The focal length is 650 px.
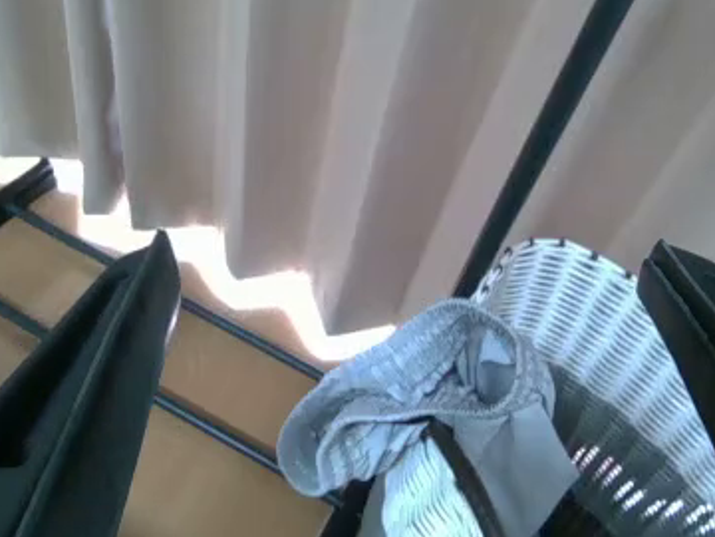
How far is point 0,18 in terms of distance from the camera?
2.722 feet

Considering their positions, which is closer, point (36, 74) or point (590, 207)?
point (590, 207)

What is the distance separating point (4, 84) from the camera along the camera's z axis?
2.966 feet

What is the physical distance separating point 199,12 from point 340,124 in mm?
202

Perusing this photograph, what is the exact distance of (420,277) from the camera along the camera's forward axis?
893mm

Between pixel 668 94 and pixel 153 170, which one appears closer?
pixel 668 94

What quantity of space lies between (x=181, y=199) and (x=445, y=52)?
0.47m

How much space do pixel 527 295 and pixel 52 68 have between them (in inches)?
26.83

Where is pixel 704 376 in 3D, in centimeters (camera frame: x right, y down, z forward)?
(8.7, 2.7, 15.8)

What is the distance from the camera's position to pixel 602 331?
63.1 centimetres

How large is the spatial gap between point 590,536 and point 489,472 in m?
0.42

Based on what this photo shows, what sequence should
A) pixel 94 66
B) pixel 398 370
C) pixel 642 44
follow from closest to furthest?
pixel 398 370, pixel 642 44, pixel 94 66

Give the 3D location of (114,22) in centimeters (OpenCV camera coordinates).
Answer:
(-29.5, -29.7, 79.6)

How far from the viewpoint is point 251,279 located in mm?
994

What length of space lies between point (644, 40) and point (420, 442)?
1.400 ft

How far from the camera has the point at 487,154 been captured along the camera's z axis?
0.73 meters

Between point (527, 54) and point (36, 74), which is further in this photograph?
point (36, 74)

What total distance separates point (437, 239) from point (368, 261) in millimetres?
128

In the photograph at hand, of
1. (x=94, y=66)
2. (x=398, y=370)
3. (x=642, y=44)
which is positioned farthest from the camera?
(x=94, y=66)

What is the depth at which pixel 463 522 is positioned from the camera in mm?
383

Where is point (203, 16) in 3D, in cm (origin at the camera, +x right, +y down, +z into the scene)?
(-17.6, -28.6, 75.0)

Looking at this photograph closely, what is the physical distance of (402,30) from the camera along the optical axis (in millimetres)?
686

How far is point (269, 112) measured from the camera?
0.80m
